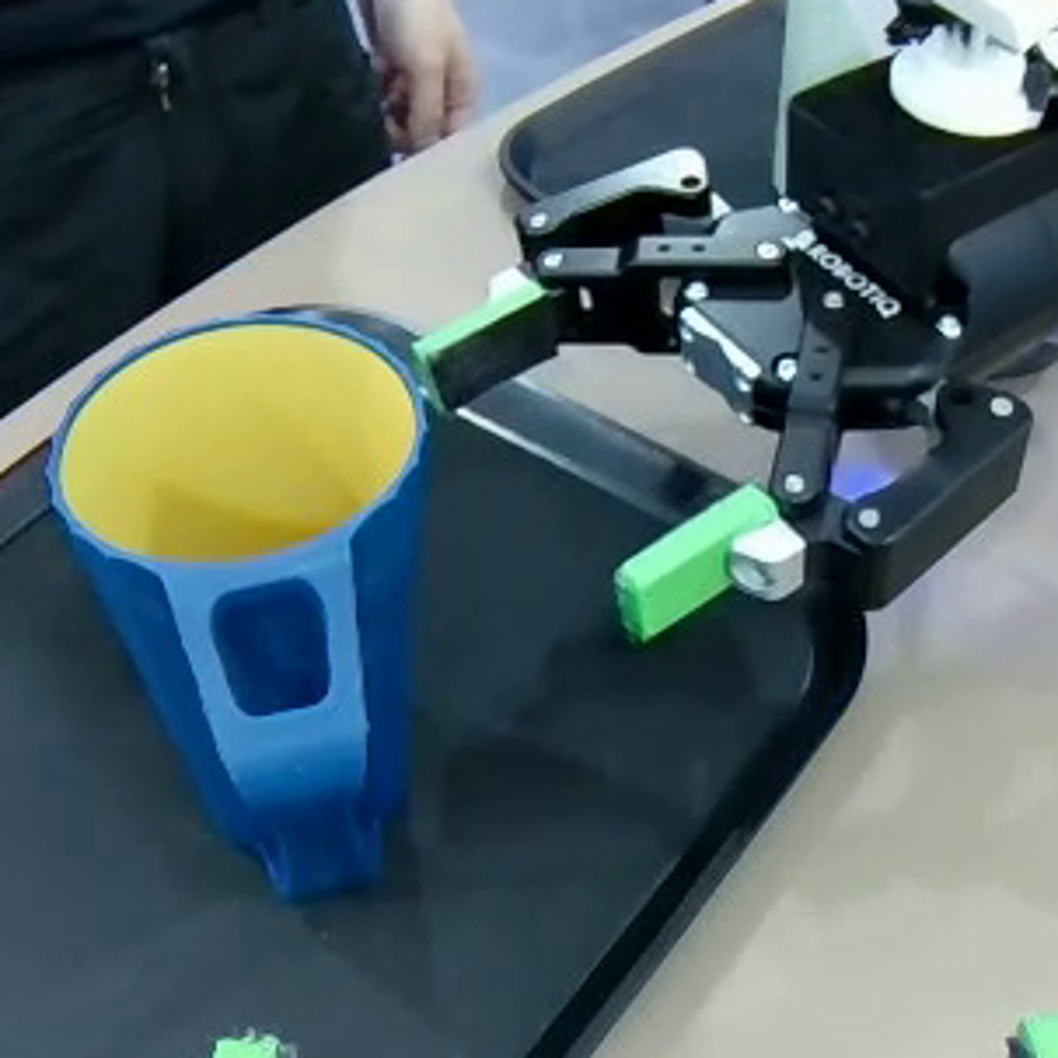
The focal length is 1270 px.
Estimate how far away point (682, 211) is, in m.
0.34
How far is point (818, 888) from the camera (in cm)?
33.3
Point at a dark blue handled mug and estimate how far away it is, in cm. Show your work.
Position in the image: (239, 494)
Opposite edges: (106, 607), (410, 607)
Span in pixels = 410 - 106 = 304 px
Physical span ≈ 6.4 cm
Depth = focal length * physical span / span in pixels = 1270 * 6.4 / 304 = 26.7 cm
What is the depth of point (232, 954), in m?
0.30
